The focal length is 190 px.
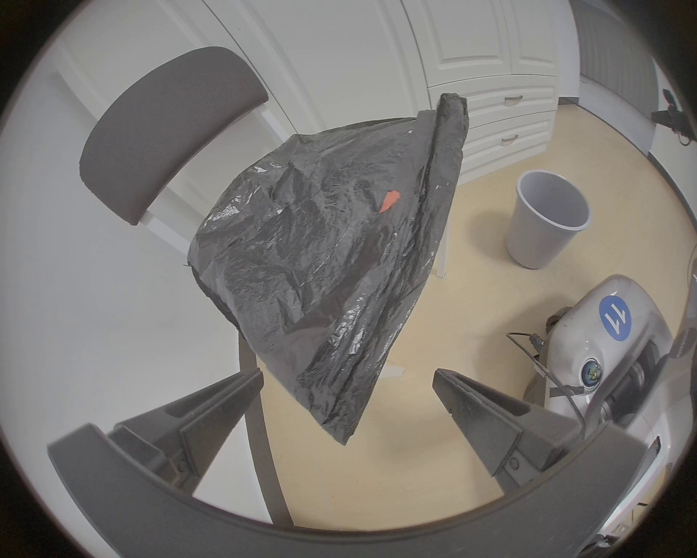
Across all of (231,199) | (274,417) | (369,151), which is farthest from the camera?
(274,417)

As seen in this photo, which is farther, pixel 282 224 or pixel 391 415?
pixel 391 415

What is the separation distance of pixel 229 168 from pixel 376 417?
2.726 ft

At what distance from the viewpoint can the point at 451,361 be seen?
1.533 ft

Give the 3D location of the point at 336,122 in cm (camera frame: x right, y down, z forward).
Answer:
(-3.1, -42.8, 41.9)

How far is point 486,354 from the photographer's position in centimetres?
43.3

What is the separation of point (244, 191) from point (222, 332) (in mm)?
603

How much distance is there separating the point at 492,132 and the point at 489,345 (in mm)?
786

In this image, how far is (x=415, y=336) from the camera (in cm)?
53.9

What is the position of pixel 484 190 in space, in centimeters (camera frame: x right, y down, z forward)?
(59.1, -38.9, 65.7)

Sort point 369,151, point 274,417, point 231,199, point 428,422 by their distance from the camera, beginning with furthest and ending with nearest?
point 274,417, point 428,422, point 231,199, point 369,151

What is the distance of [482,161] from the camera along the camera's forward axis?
24.08 inches

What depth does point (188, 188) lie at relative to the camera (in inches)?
16.52

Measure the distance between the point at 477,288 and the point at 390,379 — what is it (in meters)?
0.390

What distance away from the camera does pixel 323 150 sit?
0.293 metres

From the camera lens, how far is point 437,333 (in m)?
0.516

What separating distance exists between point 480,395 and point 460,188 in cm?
91.7

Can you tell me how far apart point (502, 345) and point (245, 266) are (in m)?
0.631

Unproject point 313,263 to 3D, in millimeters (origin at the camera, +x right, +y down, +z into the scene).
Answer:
(-34, -16, 184)

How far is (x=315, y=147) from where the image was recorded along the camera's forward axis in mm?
311

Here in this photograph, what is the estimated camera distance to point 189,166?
1.228ft

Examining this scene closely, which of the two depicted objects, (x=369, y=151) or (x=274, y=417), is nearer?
(x=369, y=151)

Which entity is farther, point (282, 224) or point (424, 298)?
point (424, 298)
